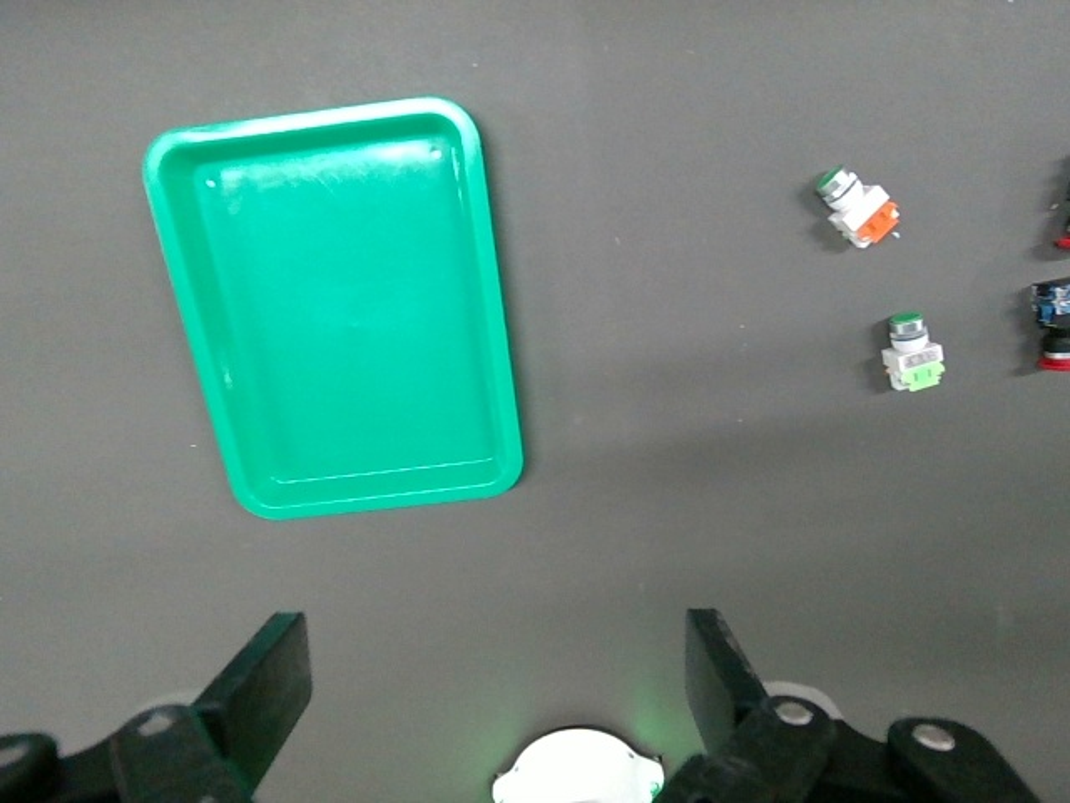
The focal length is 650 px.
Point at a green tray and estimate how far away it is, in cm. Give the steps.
Location: (328, 238)
Endpoints: (306, 113), (359, 508)
Span in pixels = sqrt((359 - 306)^2 + (508 - 113)^2) = 399 px
Physical span: about 32.8 cm
Depth = focal length * physical span / span in pixels = 650 * 32.8 / 399 = 53.4 cm
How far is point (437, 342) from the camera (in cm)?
56.4
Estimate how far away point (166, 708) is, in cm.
11.0
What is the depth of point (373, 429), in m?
0.59
